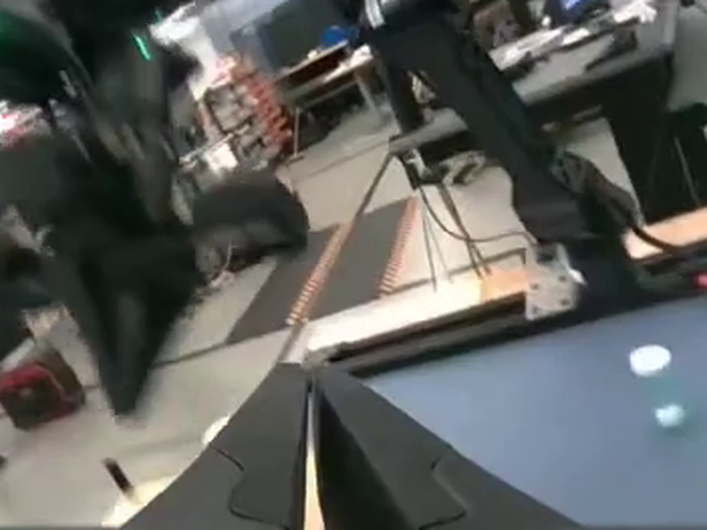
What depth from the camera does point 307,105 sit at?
4.93 metres

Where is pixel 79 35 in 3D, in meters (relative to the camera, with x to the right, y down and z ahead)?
(-0.147, -0.124, 0.333)

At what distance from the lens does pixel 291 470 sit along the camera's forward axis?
6.7cm

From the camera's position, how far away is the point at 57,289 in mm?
299

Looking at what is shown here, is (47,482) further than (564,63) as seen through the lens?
Yes

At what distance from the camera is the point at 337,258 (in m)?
3.82

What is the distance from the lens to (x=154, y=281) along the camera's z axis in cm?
30.4

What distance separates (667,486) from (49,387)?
3.58 metres

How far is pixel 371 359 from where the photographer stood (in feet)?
2.63

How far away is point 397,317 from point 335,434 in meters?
0.81

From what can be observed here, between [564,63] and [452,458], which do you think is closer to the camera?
[452,458]

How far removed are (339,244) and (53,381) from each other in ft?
6.10

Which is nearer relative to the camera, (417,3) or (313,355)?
(417,3)

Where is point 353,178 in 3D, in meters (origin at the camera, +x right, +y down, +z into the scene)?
(-0.020, -0.618, 4.744)

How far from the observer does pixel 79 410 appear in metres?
3.49

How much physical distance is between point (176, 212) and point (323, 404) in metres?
0.23

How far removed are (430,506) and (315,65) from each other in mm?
5070

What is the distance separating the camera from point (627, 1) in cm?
127.2

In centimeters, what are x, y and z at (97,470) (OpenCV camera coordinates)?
(-112.4, 90.6, 271.5)

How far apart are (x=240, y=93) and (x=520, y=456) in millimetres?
4469

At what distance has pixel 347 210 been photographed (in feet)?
14.27

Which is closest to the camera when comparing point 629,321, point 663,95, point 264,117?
point 629,321

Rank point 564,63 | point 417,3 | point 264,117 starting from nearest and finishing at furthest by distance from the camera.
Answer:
point 417,3 → point 564,63 → point 264,117
